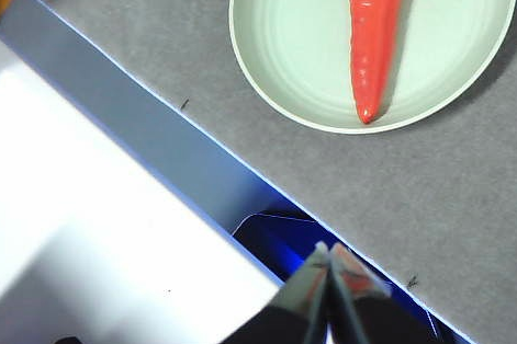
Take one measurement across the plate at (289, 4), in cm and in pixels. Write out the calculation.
True size ≈ 19.6 cm
Edges: (229, 18), (510, 18)
Apparent size = 510 − 229 = 281 px
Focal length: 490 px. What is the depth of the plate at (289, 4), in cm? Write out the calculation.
Distance = focal length × true size / apparent size = 490 × 19.6 / 281 = 34.2 cm
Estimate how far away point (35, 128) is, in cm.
42.9
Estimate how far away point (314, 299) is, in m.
0.101
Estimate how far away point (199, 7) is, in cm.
40.3
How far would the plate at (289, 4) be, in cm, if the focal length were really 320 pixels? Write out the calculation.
Distance = focal length × true size / apparent size = 320 × 19.6 / 281 = 22.3 cm
